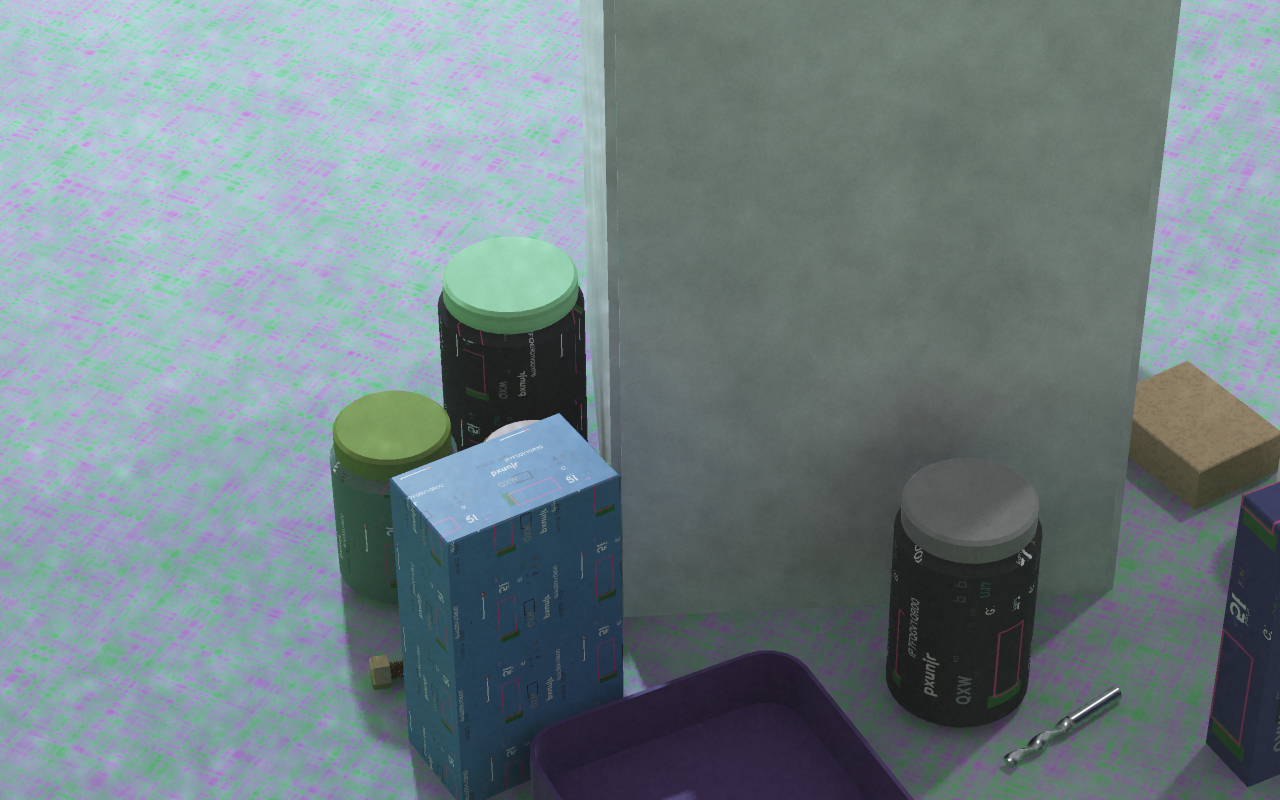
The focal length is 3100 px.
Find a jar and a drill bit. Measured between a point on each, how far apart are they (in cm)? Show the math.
Jar: at (963, 592), depth ~ 153.6 cm
Drill bit: at (1066, 725), depth ~ 159.5 cm
Gap in the image plane ~ 9.3 cm
Depth gap = 159.5 - 153.6 = 5.9 cm
Straight-line distance = sqrt(gap in the image plane**2 + depth gap**2) = sqrt(9.3**2 + 5.9**2) = 11.0 cm
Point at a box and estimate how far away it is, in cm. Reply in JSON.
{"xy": [1199, 436], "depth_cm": 174.3}
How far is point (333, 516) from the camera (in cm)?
173.8
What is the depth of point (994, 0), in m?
1.446
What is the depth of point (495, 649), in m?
1.506
